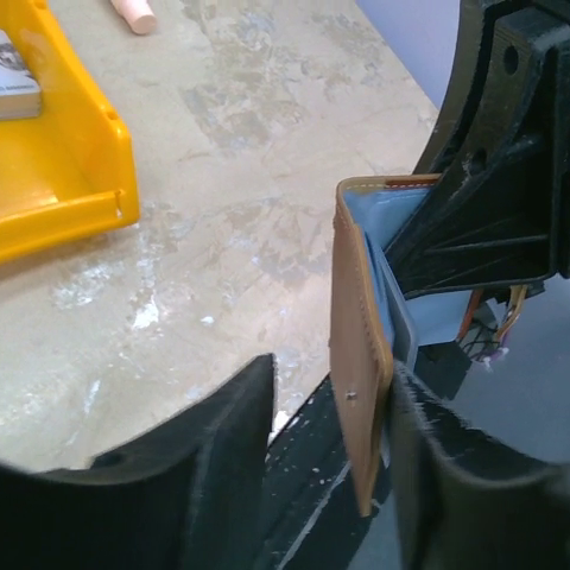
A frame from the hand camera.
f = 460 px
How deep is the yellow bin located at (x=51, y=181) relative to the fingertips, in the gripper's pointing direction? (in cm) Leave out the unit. 20.9
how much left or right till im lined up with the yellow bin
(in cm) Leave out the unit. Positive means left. 21.6
